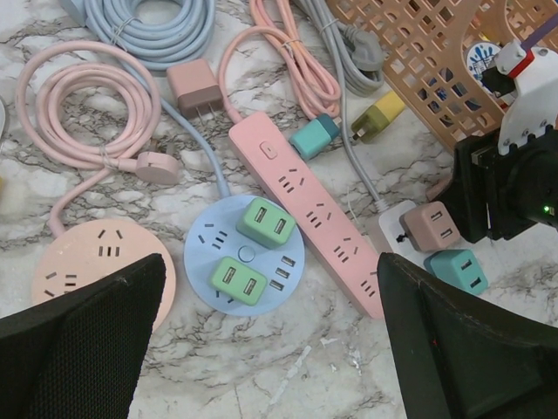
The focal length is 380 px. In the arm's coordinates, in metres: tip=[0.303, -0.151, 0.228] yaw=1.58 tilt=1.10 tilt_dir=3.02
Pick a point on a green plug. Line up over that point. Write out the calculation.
Green plug: pixel (235, 279)
Going straight down, the gripper lands at: (228, 276)
Error right in the picture ≈ 0.005 m
Error up in the picture ≈ -0.002 m
Picture right, in the arm's axes = (cos(yaw), sin(yaw)) = (cos(1.58), sin(1.58)) = (-0.009, 1.000)
Picture up, in the arm's axes = (-sin(yaw), cos(yaw)) = (-1.000, -0.009)
Move = error right × picture right + error up × picture up = 0.005 × (-0.009, 1.000) + (-0.002) × (-1.000, -0.009) = (0.002, 0.005) m
Target = tip + move = (0.303, -0.151) + (0.002, 0.005) = (0.305, -0.146) m
Length of the move = √(0.002² + 0.005²) = 0.005 m
Lined up before the move (within 0.02 m)? 0.005 < 0.02, so yes
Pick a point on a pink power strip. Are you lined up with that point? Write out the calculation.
Pink power strip: pixel (343, 250)
Going straight down, the gripper lands at: (228, 276)
Error right in the picture ≈ 0.113 m
Error up in the picture ≈ 0.028 m
Picture right, in the arm's axes = (cos(yaw), sin(yaw)) = (cos(1.58), sin(1.58)) = (-0.009, 1.000)
Picture up, in the arm's axes = (-sin(yaw), cos(yaw)) = (-1.000, -0.009)
Move = error right × picture right + error up × picture up = 0.113 × (-0.009, 1.000) + 0.028 × (-1.000, -0.009) = (-0.029, 0.113) m
Target = tip + move = (0.303, -0.151) + (-0.029, 0.113) = (0.274, -0.038) m
Length of the move = √((-0.029)² + 0.113²) = 0.117 m
Lined up (within 0.02 m)? 0.117 ≥ 0.02, so no
